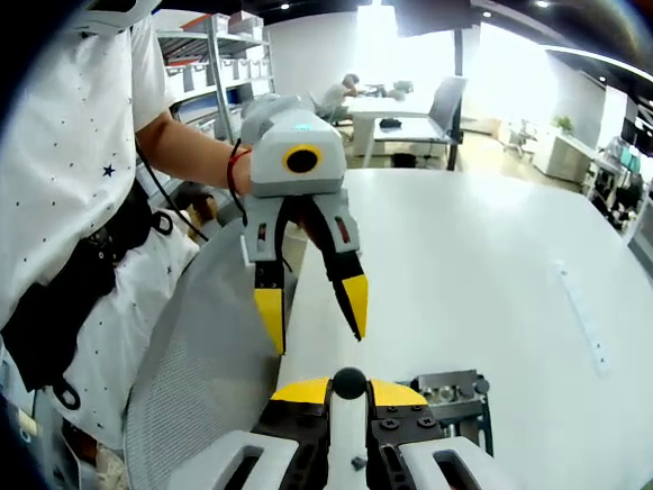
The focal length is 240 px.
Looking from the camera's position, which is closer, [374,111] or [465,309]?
[465,309]

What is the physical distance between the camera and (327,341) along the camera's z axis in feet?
1.106

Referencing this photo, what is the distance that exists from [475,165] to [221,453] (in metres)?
3.243

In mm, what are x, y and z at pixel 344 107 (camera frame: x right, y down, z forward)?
(215, -1901, 2895)

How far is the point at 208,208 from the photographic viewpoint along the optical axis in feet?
5.454

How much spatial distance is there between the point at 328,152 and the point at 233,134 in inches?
83.91

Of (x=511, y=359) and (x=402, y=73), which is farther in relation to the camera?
(x=402, y=73)

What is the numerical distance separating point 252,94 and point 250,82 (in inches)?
6.98

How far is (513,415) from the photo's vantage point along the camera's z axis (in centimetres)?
18.9

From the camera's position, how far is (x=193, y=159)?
11.05 inches

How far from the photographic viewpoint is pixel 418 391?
22.4 centimetres

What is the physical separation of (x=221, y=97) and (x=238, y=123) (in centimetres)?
48.1

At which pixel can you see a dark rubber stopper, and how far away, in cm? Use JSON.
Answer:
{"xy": [350, 380], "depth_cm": 11.1}

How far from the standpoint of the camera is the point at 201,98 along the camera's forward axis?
64.86 inches

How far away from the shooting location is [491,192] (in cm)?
60.6

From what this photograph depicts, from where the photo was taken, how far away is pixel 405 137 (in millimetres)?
729

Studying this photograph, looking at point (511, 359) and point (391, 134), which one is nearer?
point (511, 359)

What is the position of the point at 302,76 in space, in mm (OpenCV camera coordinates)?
(-455, -2925, 3393)
